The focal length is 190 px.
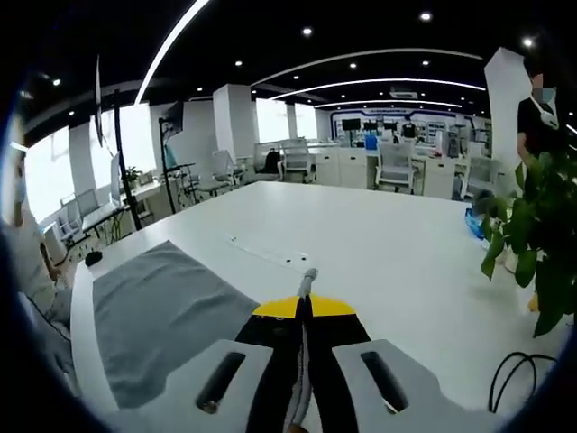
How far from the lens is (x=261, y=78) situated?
391.9cm

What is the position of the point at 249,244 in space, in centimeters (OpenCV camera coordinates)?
(-13.1, 8.8, 49.1)

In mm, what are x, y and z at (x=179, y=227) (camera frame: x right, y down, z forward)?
(-452, 65, 624)

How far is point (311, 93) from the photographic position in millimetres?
5685

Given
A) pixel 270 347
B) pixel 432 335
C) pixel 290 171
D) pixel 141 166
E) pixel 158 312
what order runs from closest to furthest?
pixel 270 347 < pixel 432 335 < pixel 158 312 < pixel 290 171 < pixel 141 166

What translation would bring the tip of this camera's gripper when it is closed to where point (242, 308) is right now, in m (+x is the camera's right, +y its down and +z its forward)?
(-0.105, 0.111, 0.156)

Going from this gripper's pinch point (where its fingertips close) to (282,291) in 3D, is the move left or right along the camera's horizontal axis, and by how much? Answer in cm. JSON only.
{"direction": "left", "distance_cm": 4.0}

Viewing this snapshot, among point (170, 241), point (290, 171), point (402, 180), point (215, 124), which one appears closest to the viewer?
point (170, 241)

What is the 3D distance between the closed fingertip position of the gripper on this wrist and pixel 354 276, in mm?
244

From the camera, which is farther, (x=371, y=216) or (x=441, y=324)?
(x=371, y=216)

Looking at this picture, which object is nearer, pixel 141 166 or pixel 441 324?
pixel 441 324

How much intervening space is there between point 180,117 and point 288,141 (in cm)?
178.4

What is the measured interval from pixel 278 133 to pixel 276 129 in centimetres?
16.3

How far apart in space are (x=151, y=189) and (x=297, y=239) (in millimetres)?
2134

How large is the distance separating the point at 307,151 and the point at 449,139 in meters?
2.360

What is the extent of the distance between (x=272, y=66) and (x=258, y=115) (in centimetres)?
189.2

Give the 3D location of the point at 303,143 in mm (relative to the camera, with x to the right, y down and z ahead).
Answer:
(77, -1037, 2835)

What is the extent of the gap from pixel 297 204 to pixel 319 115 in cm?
620.4

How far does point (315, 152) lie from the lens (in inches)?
109.73

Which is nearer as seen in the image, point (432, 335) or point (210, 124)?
point (432, 335)

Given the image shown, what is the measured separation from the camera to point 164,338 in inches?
7.92

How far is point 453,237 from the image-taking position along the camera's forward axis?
15.45 inches

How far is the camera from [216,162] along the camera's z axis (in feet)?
11.005

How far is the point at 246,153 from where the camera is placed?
4.461 m

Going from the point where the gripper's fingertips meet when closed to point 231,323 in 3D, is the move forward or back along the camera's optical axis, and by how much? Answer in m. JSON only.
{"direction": "forward", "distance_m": 0.126}

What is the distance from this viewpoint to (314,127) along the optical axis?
20.340ft

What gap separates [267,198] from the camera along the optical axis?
33.65 inches
